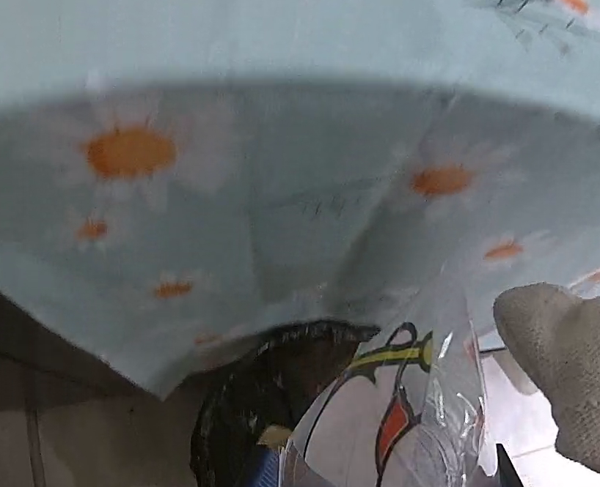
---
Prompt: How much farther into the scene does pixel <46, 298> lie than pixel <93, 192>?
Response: Something like 6.2 centimeters.

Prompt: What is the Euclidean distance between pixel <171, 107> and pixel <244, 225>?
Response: Just about 7.9 centimeters.

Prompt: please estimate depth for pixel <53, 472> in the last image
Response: Its depth is about 75.0 centimeters.

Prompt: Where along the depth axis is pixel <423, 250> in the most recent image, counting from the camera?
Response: 22.6 centimeters or so.

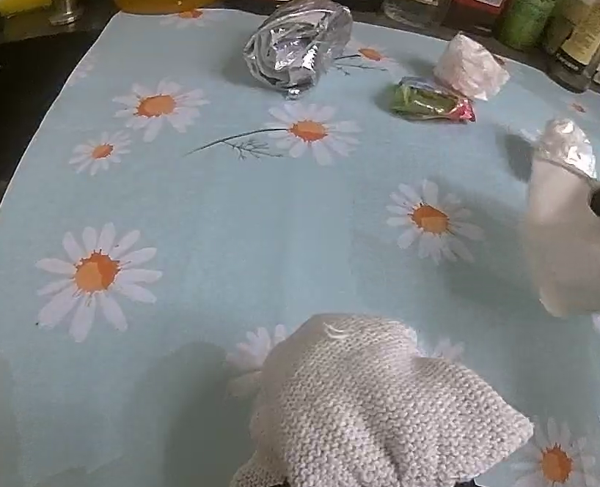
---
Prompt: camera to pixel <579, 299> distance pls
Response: It's 17.9 centimeters away.

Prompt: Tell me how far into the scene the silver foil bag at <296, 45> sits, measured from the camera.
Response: 28.3 centimeters, roughly.

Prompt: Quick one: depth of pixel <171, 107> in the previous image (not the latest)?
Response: Somewhere near 10.7 centimeters.

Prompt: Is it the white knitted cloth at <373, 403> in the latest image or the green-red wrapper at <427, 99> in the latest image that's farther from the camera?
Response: The green-red wrapper is more distant.

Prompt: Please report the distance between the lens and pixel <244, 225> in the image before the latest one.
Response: About 18.0 centimeters from the camera.

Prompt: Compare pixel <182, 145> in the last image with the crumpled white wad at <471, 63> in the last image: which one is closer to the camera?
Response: That's pixel <182, 145> in the last image.

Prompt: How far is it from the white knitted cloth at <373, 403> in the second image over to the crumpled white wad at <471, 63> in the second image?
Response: Close to 31.2 centimeters.

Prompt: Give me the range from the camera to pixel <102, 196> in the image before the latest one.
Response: That's 13.8 centimeters.

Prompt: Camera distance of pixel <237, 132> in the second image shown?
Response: Roughly 28.0 centimeters.

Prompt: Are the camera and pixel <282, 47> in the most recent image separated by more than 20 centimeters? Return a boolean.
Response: true

